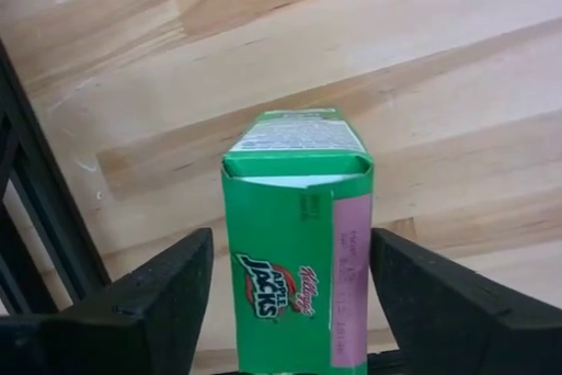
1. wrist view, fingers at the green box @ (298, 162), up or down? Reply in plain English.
Up, in the camera frame.
